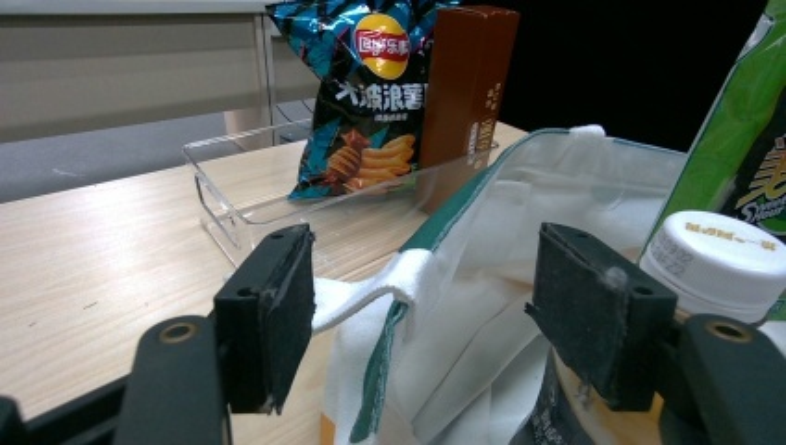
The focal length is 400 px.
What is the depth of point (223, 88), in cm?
152.4
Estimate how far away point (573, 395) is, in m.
0.126
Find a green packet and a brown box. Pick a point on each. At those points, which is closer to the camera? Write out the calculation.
Green packet: at (733, 178), depth ≈ 14.7 cm
Brown box: at (475, 28), depth ≈ 30.8 cm
Depths: 14.7 < 30.8
Answer: green packet
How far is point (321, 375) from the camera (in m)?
0.253
